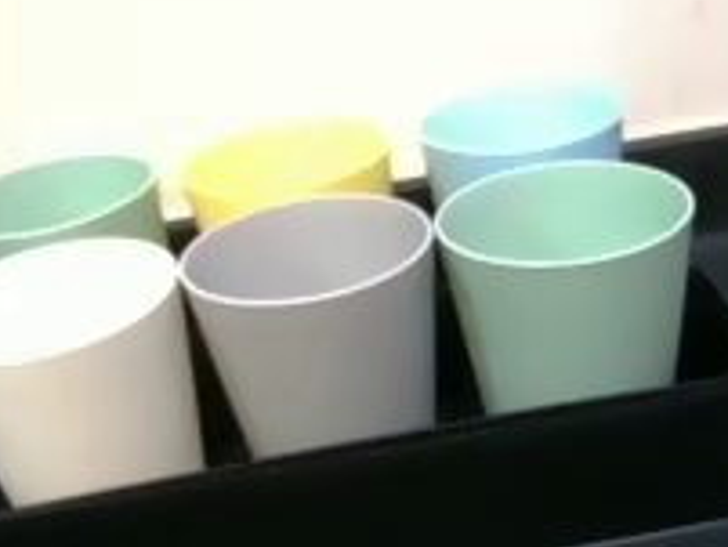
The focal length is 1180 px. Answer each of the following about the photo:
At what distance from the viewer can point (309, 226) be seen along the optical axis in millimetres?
380

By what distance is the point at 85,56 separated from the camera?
0.462 meters

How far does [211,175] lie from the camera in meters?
0.442

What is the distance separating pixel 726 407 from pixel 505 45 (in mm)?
207

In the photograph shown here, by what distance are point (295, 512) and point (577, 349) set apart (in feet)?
0.300

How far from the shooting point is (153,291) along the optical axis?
34.7cm

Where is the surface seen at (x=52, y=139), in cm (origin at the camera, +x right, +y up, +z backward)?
(-11.8, 5.0, -47.3)

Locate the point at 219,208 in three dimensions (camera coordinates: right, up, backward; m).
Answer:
(-0.048, 0.021, -0.407)

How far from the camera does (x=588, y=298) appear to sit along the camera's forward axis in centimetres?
32.0

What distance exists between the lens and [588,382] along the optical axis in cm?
33.5

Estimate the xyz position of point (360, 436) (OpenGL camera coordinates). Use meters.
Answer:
(0.000, -0.048, -0.341)

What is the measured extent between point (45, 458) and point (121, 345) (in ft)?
0.137

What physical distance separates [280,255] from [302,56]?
119 millimetres

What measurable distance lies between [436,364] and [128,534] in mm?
103

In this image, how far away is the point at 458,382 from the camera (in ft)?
1.220

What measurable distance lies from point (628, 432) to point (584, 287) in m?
0.042

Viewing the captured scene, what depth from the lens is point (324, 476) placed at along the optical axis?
322 mm

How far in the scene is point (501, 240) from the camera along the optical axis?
0.369m
